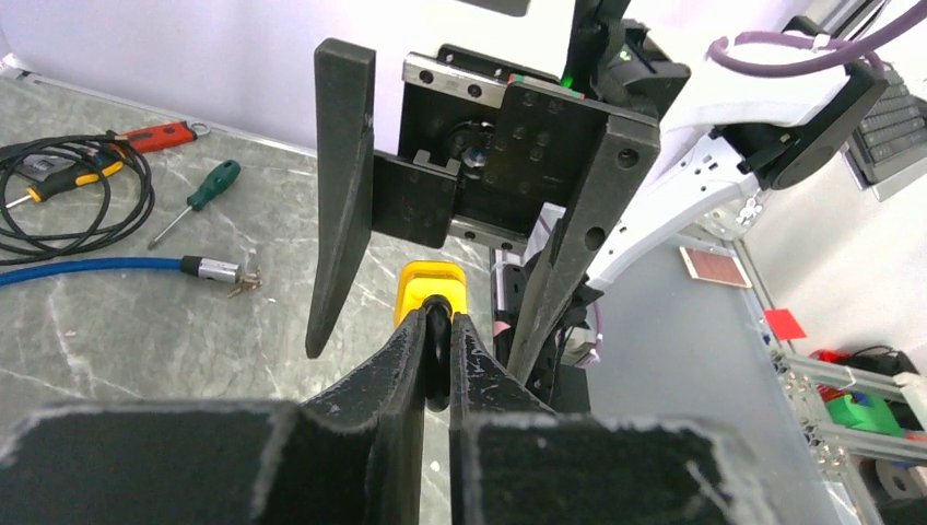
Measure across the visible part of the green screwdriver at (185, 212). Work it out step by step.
Actual size ≈ 15.5 cm
Endpoints: (149, 249), (236, 162)
Size in the image = √((236 − 149)² + (249 − 162)²) = 123 px
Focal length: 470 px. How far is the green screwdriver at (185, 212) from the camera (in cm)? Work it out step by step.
Depth = focal length × actual size ÷ size in the image = 470 × 15.5 ÷ 123 = 59.2 cm
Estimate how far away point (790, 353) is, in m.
0.80
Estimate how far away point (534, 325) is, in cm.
19.0
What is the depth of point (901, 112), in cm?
60.4
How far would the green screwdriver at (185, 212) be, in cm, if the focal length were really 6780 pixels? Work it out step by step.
Depth = focal length × actual size ÷ size in the image = 6780 × 15.5 ÷ 123 = 854.4 cm
